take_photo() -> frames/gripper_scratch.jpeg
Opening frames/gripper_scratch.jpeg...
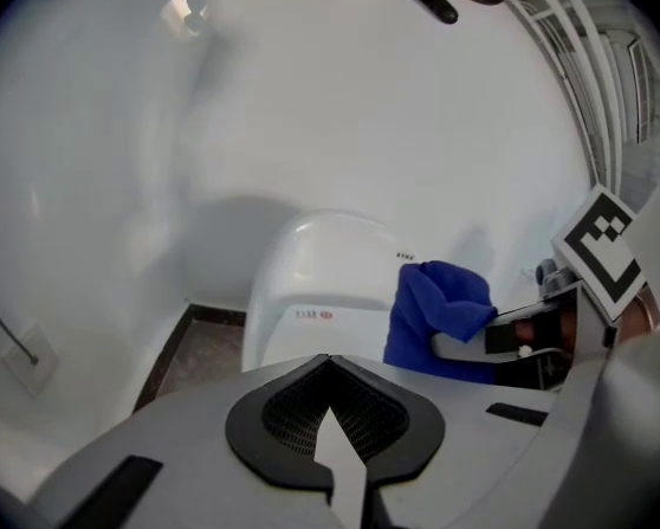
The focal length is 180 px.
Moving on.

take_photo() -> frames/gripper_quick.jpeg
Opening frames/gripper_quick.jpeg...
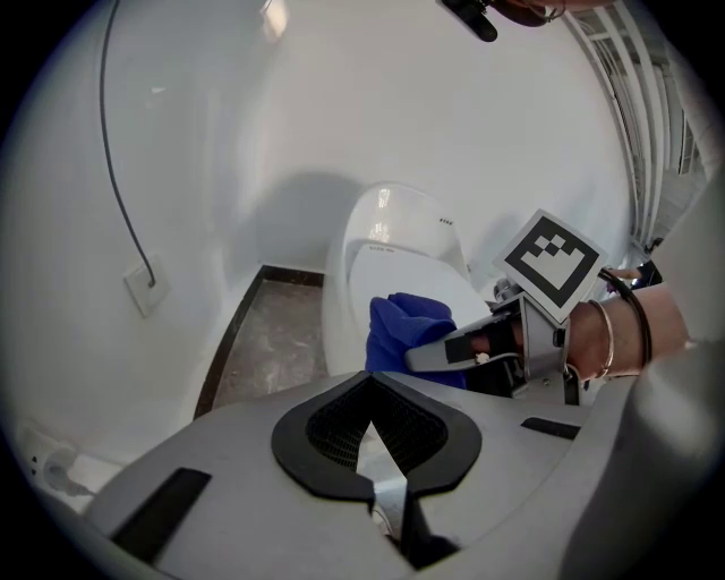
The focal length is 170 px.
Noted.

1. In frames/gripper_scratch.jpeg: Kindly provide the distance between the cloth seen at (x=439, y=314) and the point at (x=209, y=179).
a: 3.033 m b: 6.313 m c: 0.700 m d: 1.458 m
c: 0.700 m
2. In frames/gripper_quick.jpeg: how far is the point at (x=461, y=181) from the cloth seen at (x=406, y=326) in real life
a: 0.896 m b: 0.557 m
a: 0.896 m
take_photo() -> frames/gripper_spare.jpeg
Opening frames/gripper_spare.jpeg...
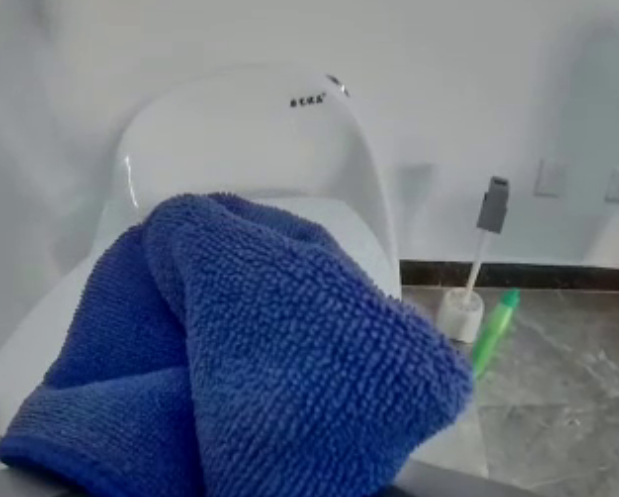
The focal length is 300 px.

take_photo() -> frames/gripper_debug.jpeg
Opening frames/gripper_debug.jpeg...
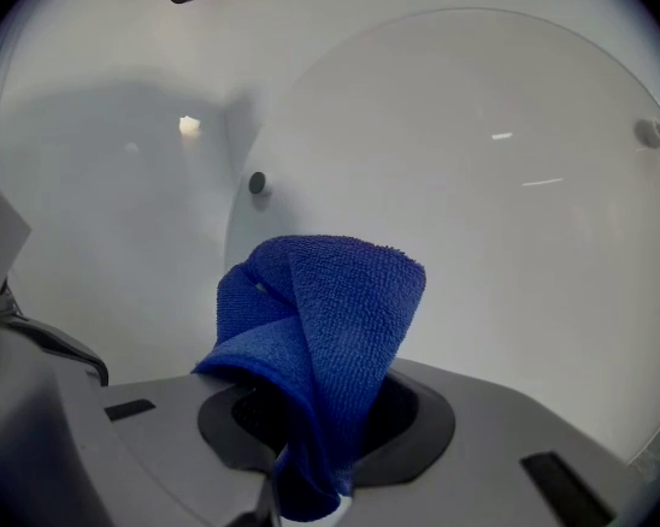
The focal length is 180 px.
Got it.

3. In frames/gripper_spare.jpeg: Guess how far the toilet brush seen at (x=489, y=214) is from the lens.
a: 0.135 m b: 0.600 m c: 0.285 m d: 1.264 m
b: 0.600 m
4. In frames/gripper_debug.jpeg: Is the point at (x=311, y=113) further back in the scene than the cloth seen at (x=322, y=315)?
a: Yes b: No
a: Yes
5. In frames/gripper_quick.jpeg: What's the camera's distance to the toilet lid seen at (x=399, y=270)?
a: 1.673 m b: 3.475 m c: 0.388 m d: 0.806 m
c: 0.388 m
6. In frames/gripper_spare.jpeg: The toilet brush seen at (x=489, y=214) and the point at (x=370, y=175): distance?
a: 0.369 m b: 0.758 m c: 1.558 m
a: 0.369 m
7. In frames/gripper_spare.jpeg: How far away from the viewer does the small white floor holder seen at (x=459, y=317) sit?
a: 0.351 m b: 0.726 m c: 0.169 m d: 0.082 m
b: 0.726 m
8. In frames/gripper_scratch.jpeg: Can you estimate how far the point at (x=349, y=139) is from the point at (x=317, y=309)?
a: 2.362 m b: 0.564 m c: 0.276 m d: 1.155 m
b: 0.564 m
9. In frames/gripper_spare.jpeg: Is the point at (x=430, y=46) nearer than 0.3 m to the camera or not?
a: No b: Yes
a: No
